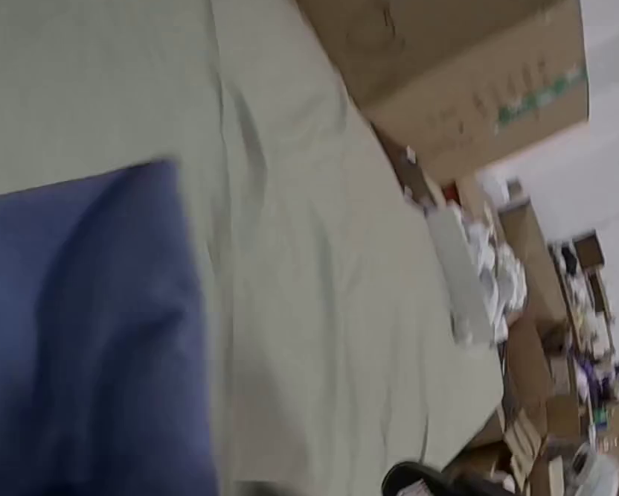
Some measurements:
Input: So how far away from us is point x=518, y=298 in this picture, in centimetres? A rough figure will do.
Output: 128
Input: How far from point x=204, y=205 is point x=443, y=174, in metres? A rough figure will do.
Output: 0.96
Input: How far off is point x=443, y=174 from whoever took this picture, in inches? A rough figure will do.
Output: 44
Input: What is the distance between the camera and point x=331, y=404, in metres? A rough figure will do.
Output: 0.33
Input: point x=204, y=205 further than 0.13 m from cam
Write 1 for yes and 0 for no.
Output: 1
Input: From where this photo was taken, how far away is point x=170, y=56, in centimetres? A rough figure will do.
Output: 34
